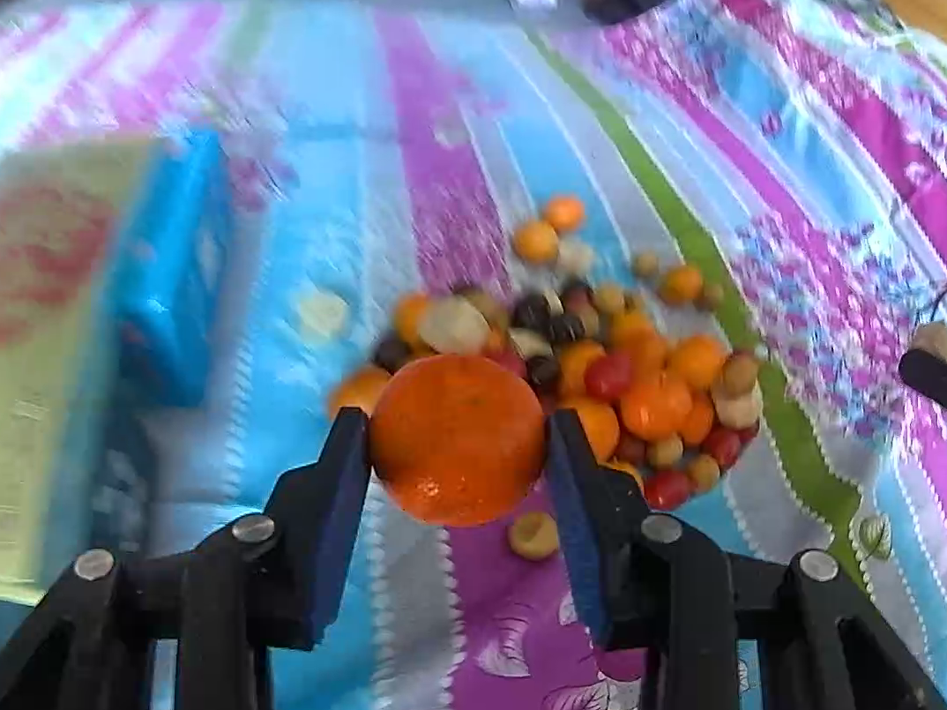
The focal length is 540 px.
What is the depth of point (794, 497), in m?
0.300
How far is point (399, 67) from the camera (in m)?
0.643
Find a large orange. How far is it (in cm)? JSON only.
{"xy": [455, 426], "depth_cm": 10.8}
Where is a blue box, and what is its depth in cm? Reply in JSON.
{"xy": [175, 242], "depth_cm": 24.7}
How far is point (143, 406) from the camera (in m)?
0.263
